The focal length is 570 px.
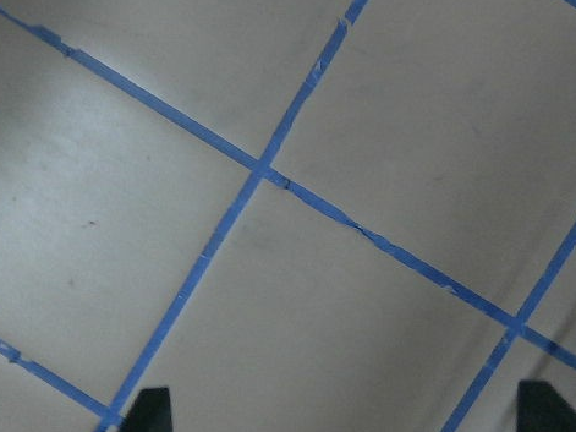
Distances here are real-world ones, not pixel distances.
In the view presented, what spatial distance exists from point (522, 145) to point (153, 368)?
0.348m

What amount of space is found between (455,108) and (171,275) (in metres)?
0.264

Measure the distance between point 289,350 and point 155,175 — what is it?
0.178 m

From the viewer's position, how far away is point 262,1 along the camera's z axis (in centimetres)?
44.4

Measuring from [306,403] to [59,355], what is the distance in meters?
0.208

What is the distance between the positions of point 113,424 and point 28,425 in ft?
0.237

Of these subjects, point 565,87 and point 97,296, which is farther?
point 97,296

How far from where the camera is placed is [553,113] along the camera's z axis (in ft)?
1.433

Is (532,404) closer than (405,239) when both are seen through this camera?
Yes

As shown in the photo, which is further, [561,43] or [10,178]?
[10,178]

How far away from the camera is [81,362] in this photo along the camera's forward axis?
480 millimetres

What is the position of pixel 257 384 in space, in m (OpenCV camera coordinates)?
(-0.025, 0.138, 0.472)

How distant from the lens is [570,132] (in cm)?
43.7

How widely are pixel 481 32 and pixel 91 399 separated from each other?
1.422ft

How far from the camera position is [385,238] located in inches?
17.89

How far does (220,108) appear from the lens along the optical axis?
454mm

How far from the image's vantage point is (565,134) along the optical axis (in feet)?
1.436

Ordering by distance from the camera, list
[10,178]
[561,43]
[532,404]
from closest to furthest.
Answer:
[532,404] < [561,43] < [10,178]

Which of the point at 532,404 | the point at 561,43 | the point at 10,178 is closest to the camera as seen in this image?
the point at 532,404

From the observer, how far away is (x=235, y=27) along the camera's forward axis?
447 mm

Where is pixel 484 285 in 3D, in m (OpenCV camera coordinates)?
(0.156, 0.055, 0.452)

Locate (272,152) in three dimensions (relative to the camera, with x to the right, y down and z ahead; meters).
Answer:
(-0.013, -0.051, 0.454)

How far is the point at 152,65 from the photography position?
454 mm
